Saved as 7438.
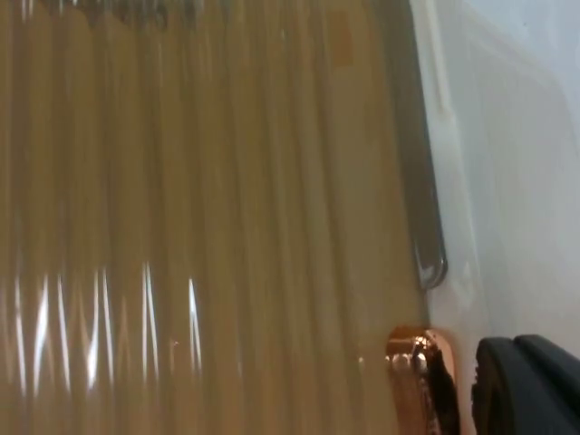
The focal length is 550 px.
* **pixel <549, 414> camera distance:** 8.6 cm
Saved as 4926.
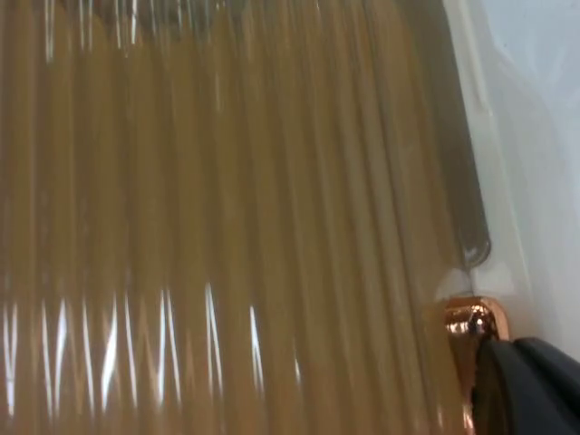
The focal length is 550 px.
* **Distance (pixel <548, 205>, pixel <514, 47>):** 8.9 cm
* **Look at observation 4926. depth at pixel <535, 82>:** 27.8 cm
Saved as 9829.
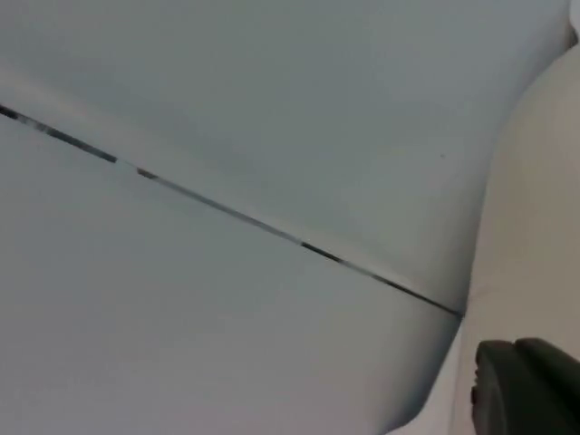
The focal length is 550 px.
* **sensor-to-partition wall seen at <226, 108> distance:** 32.0 cm
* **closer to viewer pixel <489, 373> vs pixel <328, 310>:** pixel <489, 373>
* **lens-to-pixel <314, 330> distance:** 41.4 cm
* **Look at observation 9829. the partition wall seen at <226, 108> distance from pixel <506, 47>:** 25.4 cm
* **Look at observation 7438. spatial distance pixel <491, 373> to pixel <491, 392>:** 0.4 cm
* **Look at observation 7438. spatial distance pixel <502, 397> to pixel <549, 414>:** 1.6 cm
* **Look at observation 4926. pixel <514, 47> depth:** 28.7 cm
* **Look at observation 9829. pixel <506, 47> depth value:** 44.6 cm
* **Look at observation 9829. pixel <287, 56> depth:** 33.3 cm
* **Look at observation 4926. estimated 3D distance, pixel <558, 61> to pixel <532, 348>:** 20.7 cm
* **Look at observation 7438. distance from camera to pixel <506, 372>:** 10.1 cm
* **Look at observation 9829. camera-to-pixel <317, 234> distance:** 39.0 cm
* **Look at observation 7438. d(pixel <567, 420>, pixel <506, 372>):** 1.8 cm
